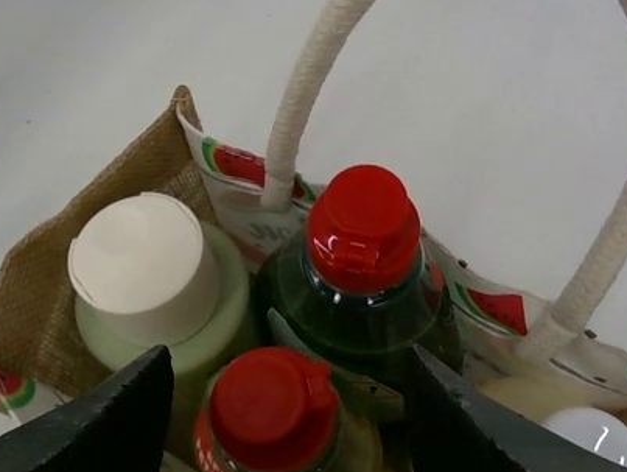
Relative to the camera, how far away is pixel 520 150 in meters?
0.403

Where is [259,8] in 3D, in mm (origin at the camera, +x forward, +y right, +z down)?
(474, -42, -172)

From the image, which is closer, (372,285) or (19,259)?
(372,285)

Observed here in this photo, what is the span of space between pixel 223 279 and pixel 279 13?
11.84 inches

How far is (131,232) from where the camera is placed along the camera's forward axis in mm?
209

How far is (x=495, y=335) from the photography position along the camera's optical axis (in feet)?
0.705

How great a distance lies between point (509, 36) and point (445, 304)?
31.6 cm

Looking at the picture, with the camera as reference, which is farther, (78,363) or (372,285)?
(78,363)

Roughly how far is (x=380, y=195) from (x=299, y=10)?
355mm

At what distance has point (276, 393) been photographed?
0.437 feet

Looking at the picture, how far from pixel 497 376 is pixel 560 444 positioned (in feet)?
0.472

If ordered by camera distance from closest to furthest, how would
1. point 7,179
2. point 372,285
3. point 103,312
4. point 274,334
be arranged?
1. point 372,285
2. point 103,312
3. point 274,334
4. point 7,179

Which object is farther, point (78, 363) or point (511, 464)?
point (78, 363)

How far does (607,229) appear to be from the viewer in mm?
171

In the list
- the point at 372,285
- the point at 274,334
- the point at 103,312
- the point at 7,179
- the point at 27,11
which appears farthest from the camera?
the point at 27,11

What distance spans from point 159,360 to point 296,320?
0.219 ft

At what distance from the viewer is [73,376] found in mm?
233

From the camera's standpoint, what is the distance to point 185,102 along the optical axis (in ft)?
0.761

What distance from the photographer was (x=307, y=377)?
0.137 meters

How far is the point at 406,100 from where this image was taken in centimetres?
42.6

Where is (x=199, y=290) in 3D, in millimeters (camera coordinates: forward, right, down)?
(210, -39, 19)

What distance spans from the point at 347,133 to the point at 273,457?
308 mm

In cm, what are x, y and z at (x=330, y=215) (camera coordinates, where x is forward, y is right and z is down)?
(15.5, 0.4, -0.5)
